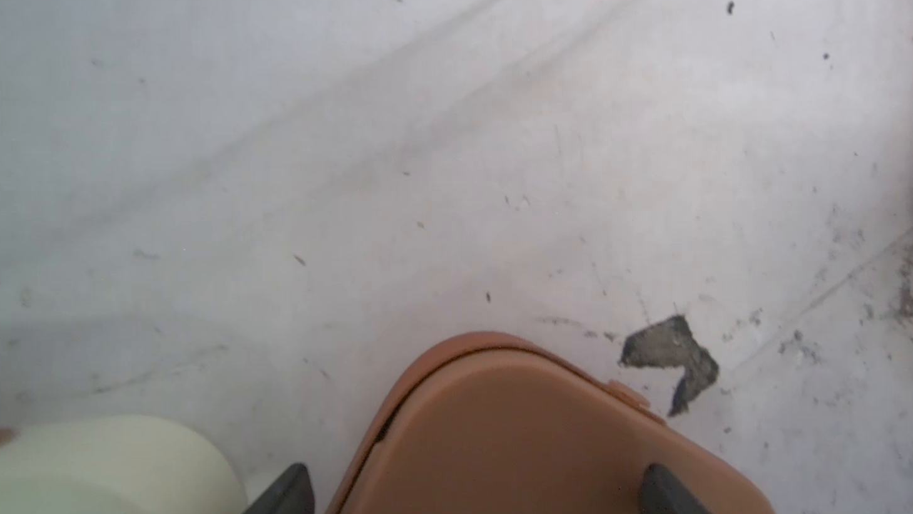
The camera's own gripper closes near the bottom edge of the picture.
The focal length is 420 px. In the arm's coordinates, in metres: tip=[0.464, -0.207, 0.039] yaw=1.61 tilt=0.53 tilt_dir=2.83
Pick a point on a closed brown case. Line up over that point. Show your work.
Closed brown case: pixel (508, 401)
Going straight down, the gripper lands at: (483, 490)
Offset right in the image ~ 0.004 m
Offset up in the image ~ 0.021 m
Image right, in the arm's axes = (cos(yaw), sin(yaw)) = (cos(1.61), sin(1.61)) = (-0.039, 0.999)
Image up, in the arm's axes = (-sin(yaw), cos(yaw)) = (-0.999, -0.039)
Move = offset right * image right + offset up * image up = 0.004 * (-0.039, 0.999) + 0.021 * (-0.999, -0.039) = (-0.021, 0.003) m
Goal = tip + move = (0.464, -0.207) + (-0.021, 0.003) = (0.443, -0.204) m
Length of the move = sqrt((-0.021)**2 + 0.003**2) = 0.021 m
Lined up already (within 0.02 m)? 0.021 >= 0.02, so no
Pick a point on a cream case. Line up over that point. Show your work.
Cream case: pixel (54, 498)
Going straight down, the gripper lands at: (483, 490)
Offset right in the image ~ -0.079 m
Offset up in the image ~ 0.009 m
Image right, in the arm's axes = (cos(yaw), sin(yaw)) = (cos(1.61), sin(1.61)) = (-0.039, 0.999)
Image up, in the arm's axes = (-sin(yaw), cos(yaw)) = (-0.999, -0.039)
Move = offset right * image right + offset up * image up = -0.079 * (-0.039, 0.999) + 0.009 * (-0.999, -0.039) = (-0.006, -0.079) m
Goal = tip + move = (0.464, -0.207) + (-0.006, -0.079) = (0.458, -0.286) m
Length of the move = sqrt((-0.006)**2 + (-0.079)**2) = 0.079 m
Lined up already (within 0.02 m)? 0.079 >= 0.02, so no
